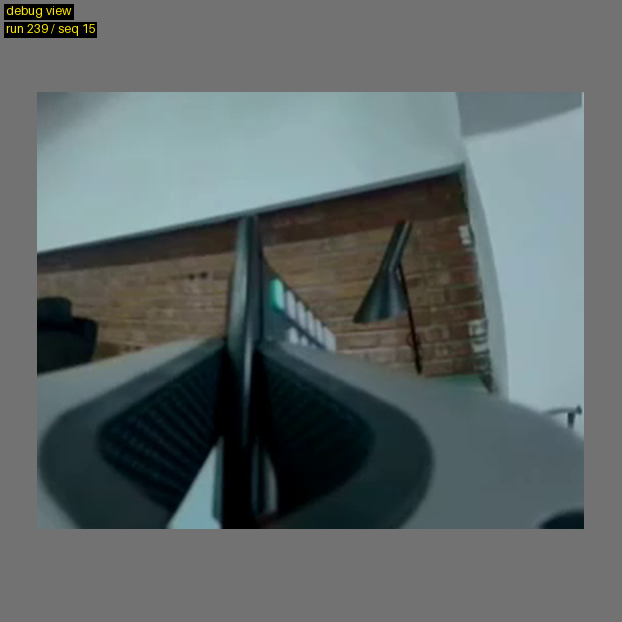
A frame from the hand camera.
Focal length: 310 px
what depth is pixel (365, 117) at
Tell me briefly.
It's about 866 millimeters away.

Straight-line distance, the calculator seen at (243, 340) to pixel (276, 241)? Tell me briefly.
About 1087 millimeters, straight-line.

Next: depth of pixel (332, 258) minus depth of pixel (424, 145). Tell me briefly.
by 270 millimeters

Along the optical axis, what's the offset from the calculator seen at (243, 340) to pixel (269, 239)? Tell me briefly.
Roughly 1054 millimeters farther from the camera.

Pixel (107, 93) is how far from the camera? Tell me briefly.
Roughly 1173 millimeters.

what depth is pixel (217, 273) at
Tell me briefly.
1260 millimeters or so.

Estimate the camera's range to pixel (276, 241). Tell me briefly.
About 1158 millimeters.

